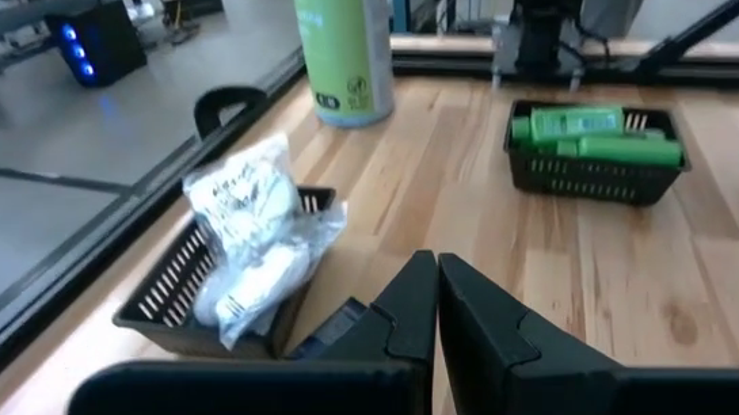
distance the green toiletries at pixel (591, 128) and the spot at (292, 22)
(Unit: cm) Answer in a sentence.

distance from the green toiletries at pixel (591, 128) to the spot at (292, 22) is roughly 429.0 cm

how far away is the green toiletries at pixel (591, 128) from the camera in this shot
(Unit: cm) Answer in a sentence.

The green toiletries at pixel (591, 128) lie at roughly 38.8 cm from the camera.

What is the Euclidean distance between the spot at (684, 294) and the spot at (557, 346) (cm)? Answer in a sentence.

The distance separating the spot at (684, 294) and the spot at (557, 346) is roughly 33.9 cm.

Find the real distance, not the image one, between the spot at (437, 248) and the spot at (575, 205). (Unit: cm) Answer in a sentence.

In the real scene, the spot at (437, 248) and the spot at (575, 205) are separated by 14.5 cm, point to point.

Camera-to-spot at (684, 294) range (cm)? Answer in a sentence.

From the lens, the spot at (684, 294) is about 32.0 cm away.

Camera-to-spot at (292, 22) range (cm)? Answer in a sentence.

The spot at (292, 22) lies at roughly 421.5 cm from the camera.

